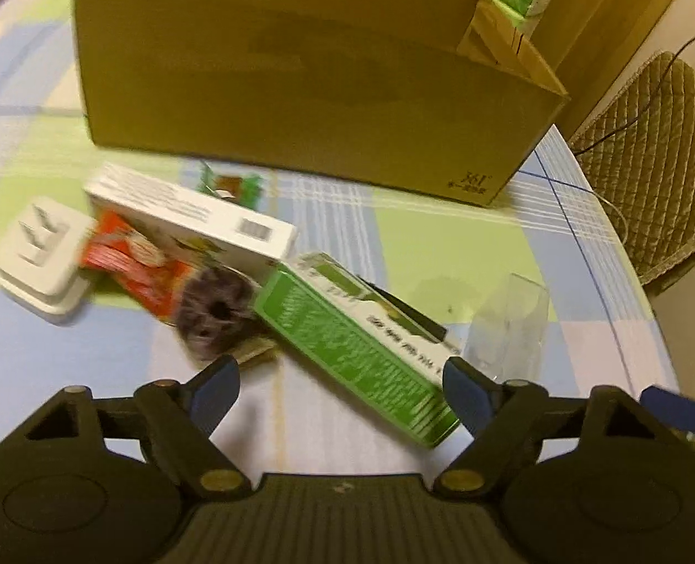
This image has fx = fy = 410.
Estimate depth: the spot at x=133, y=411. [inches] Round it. 3 in
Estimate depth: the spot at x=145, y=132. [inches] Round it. 10 in
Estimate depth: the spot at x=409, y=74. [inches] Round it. 9 in
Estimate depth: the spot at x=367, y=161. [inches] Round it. 12 in
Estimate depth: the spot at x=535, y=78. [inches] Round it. 11 in
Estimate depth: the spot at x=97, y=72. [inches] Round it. 8 in
